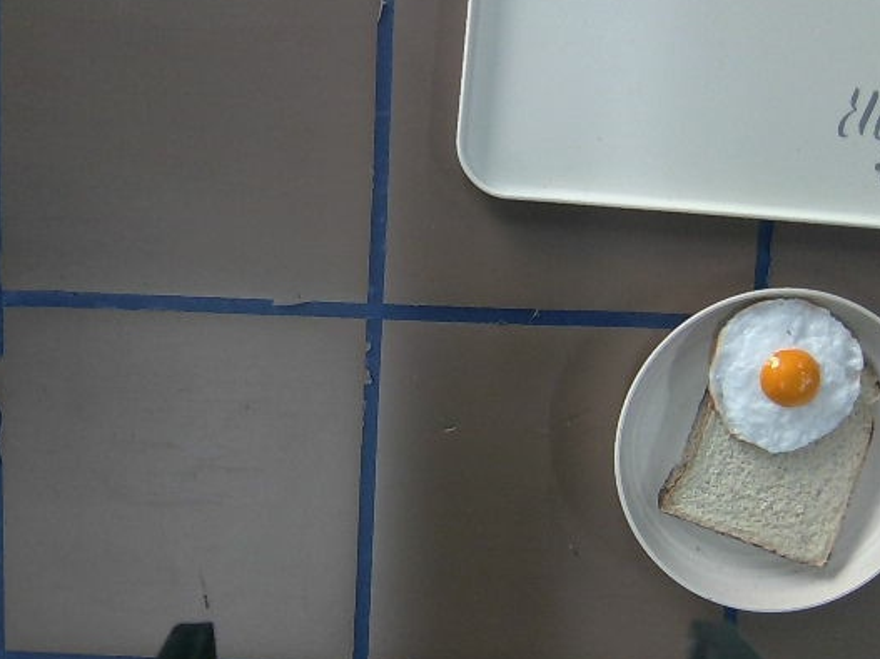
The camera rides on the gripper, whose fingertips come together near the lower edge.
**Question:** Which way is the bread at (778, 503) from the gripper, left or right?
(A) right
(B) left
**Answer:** A

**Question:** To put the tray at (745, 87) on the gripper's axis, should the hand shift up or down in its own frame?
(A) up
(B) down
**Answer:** A

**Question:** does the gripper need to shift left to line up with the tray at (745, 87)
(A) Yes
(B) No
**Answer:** B

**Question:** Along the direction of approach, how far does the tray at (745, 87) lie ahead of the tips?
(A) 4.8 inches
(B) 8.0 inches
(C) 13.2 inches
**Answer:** C

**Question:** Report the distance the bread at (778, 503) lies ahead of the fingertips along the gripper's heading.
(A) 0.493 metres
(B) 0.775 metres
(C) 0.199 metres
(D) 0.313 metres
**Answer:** D

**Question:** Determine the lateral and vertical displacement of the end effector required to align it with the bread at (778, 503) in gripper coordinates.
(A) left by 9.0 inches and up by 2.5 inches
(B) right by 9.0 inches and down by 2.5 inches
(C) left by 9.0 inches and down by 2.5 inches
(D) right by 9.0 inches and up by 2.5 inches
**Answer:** B

